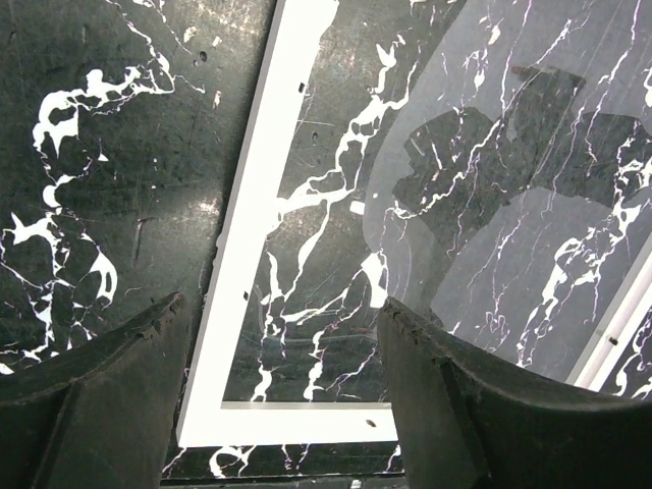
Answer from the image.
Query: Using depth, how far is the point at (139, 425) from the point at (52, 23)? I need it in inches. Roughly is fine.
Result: approximately 6 in
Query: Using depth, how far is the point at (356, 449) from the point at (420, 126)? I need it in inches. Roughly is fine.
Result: approximately 9 in
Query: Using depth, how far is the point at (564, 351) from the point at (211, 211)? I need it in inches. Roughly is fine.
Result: approximately 12 in
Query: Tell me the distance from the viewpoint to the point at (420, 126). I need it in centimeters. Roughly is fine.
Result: approximately 24 cm
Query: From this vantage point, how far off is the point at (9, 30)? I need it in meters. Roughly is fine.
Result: approximately 0.16 m
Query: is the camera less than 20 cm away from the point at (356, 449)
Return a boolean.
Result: false
